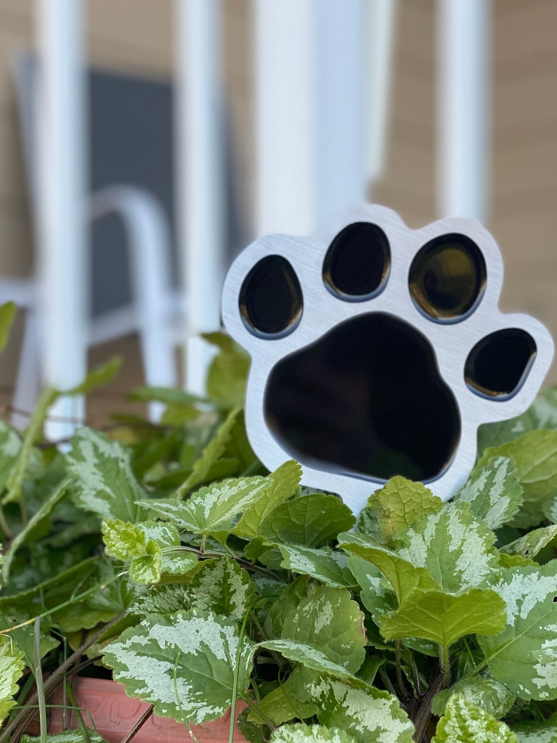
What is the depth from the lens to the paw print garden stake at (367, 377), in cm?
68.2
